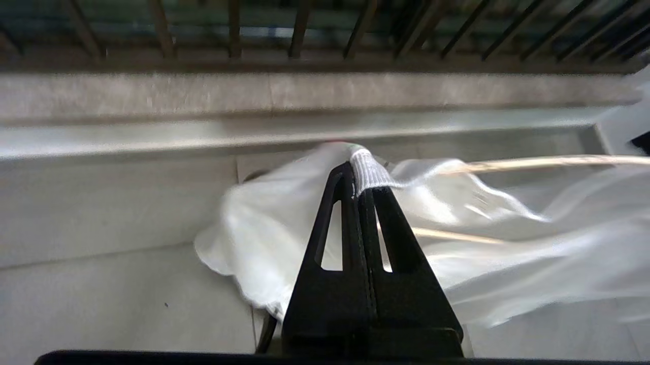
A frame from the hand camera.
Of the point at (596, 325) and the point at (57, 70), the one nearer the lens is the point at (57, 70).
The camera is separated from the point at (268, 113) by 0.758m.
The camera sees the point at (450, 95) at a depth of 0.877m.
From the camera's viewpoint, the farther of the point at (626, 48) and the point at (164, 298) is the point at (626, 48).
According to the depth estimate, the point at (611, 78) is 1.048m from the camera.
